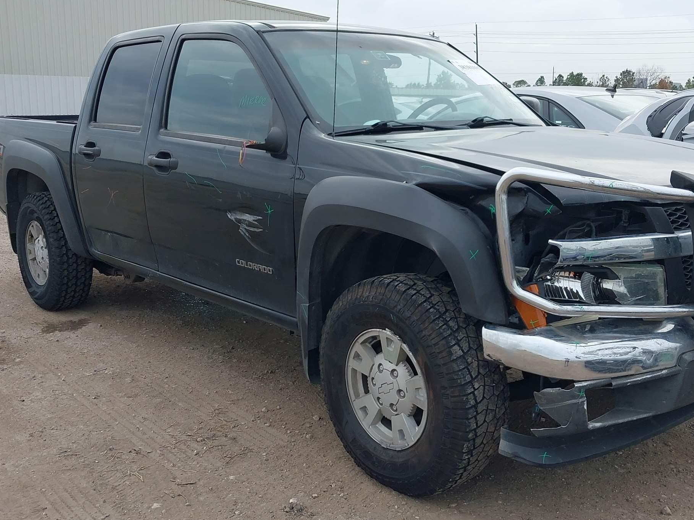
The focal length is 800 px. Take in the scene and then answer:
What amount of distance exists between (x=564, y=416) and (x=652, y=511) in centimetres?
71

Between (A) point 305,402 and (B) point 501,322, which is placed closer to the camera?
(B) point 501,322

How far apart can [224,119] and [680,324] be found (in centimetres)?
238

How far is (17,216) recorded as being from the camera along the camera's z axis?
241 inches

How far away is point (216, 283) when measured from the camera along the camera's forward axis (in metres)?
4.20

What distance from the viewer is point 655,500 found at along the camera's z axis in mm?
3157

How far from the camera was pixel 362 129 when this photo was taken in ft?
11.9

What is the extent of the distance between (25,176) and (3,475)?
3.24 metres

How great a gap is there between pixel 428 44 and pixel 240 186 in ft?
5.09

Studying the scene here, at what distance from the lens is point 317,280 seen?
11.4ft

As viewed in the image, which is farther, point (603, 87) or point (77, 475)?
point (603, 87)

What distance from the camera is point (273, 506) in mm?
3126

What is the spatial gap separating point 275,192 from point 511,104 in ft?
5.10

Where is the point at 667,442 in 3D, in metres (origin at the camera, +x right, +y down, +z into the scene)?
(1.47, 0.84, 3.67)

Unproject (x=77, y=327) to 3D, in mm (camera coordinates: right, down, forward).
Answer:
(-1838, 457, 5448)

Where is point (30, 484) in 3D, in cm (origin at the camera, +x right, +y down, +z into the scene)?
(-131, 93, 329)

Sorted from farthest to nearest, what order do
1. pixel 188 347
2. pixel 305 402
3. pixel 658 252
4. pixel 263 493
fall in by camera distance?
1. pixel 188 347
2. pixel 305 402
3. pixel 263 493
4. pixel 658 252

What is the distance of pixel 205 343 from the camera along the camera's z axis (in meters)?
5.08

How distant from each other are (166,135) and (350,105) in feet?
3.86

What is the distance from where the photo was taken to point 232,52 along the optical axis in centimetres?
408

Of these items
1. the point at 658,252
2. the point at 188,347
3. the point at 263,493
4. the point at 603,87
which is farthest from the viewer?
the point at 603,87

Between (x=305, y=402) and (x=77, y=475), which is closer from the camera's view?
(x=77, y=475)

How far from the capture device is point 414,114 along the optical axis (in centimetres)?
391
